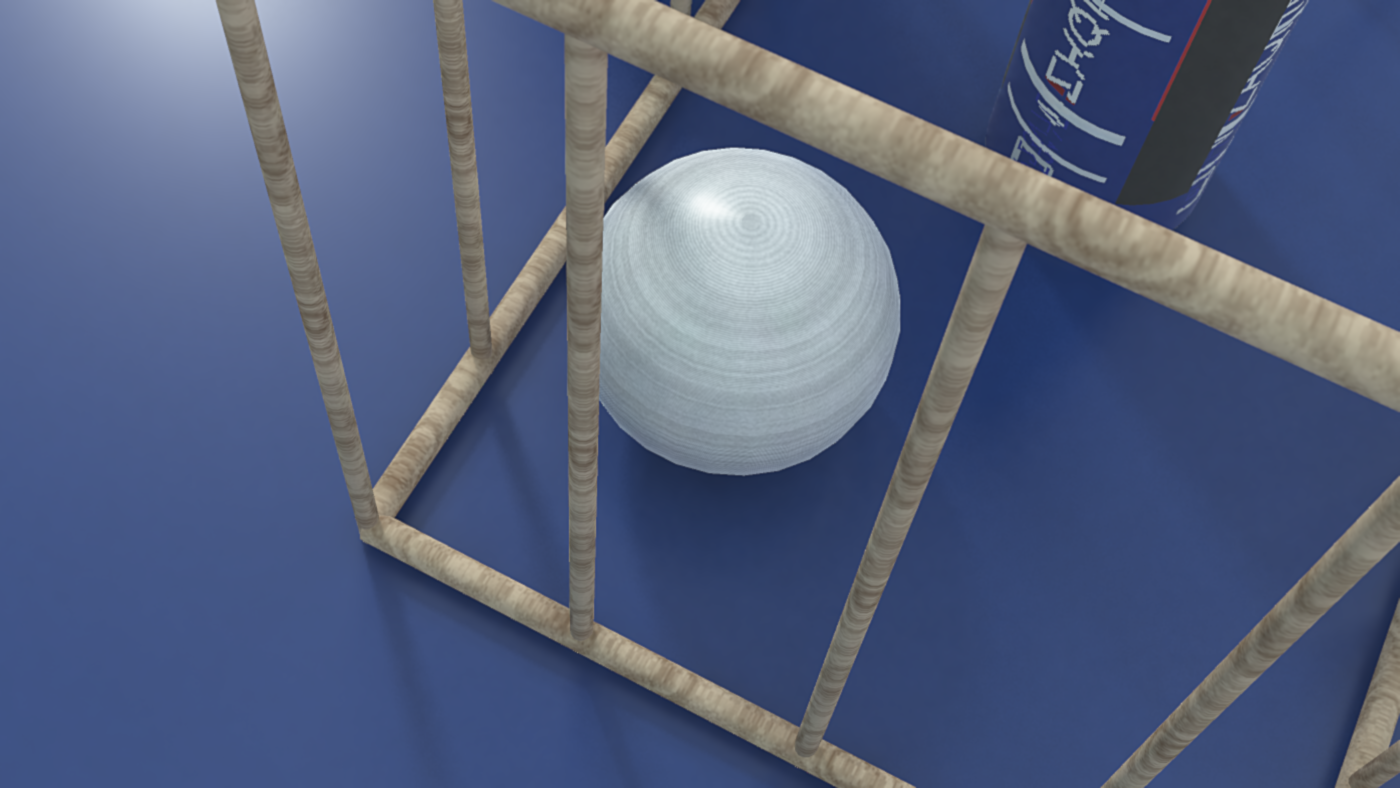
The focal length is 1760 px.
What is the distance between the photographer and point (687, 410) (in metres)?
0.335

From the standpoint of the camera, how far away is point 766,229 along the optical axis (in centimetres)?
33.0

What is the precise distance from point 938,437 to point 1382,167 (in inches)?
10.14

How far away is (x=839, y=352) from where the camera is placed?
0.334 meters

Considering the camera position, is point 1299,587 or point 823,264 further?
point 823,264

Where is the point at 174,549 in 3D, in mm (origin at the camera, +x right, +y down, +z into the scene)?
(-109, 32, 364)

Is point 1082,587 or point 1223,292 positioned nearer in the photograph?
point 1223,292

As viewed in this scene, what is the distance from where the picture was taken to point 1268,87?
44.0cm

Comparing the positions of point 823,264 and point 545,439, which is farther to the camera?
point 545,439

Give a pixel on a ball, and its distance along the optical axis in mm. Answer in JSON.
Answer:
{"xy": [743, 311], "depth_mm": 327}

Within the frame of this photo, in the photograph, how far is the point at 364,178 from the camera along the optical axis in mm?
410

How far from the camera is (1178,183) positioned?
389 mm

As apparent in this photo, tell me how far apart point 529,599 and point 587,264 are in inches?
5.54

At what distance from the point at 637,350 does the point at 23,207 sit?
6.33 inches

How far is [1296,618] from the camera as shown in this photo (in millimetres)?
214

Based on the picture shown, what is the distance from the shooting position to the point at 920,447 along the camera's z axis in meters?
0.224

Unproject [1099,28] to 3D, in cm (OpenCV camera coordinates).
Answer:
(8.0, -7.3, 35.2)

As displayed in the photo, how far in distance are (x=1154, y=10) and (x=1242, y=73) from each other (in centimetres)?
2.9
